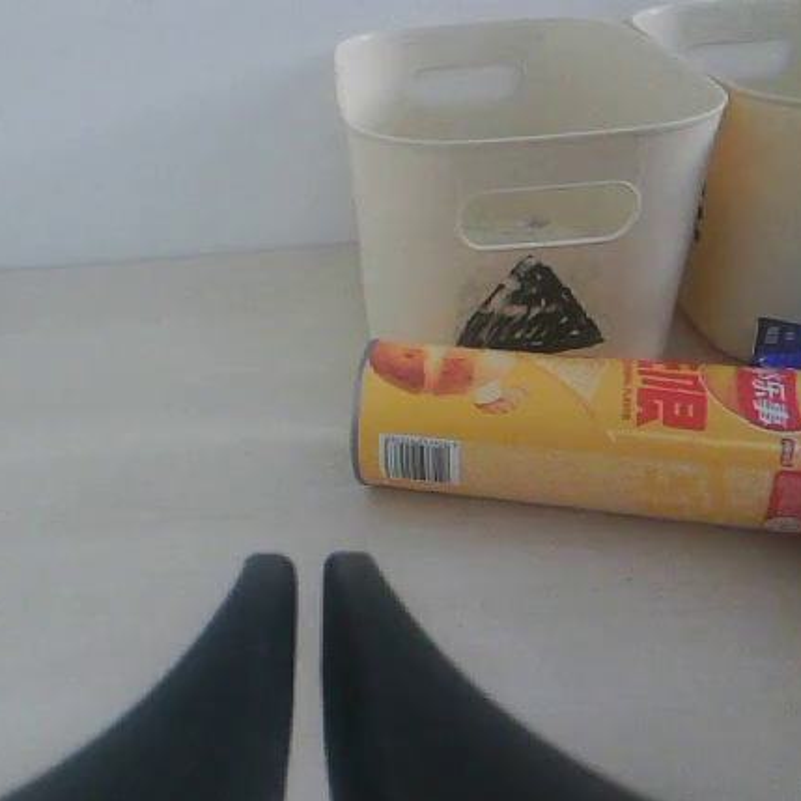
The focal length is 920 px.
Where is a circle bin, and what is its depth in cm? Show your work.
Location: (529, 154)
Opposite edges: (354, 173), (699, 193)
Size in the image = sqrt((699 - 354)^2 + (193 - 173)^2) = 346 px
Actual size: about 16.3 cm
Depth = focal length * actual size / size in the image = 920 * 16.3 / 346 = 43.3 cm
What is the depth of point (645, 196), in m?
0.424
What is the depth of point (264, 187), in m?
0.669
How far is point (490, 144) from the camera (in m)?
0.403
